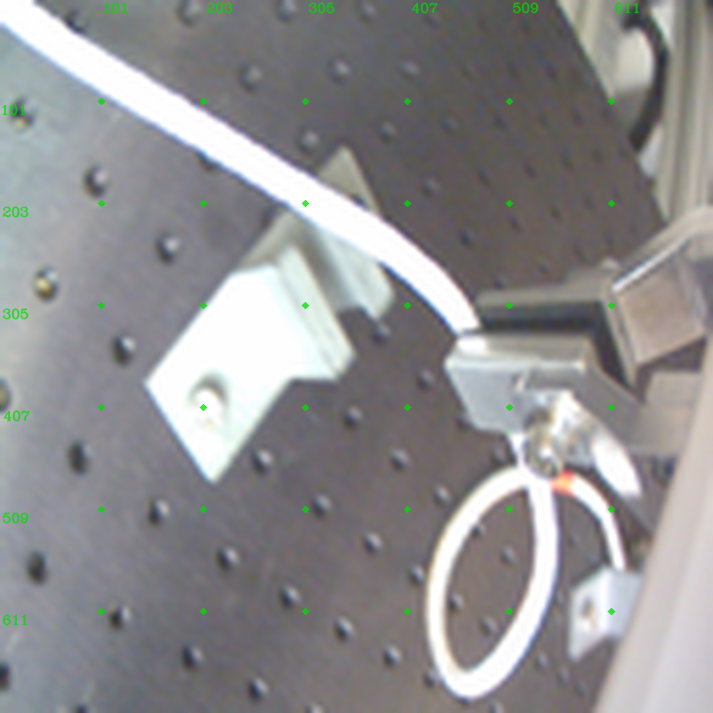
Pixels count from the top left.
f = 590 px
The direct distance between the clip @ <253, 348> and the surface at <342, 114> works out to 7.0 centimetres.
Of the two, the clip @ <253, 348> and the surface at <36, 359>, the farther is the clip @ <253, 348>.
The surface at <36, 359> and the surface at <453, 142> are 16.6 centimetres apart.
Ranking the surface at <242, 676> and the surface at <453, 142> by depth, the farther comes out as the surface at <453, 142>.
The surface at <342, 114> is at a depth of 19.7 centimetres.
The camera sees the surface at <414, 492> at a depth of 21.3 centimetres.
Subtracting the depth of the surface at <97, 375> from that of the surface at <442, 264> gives 7.8 centimetres.
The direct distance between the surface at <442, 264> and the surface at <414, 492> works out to 6.6 centimetres.
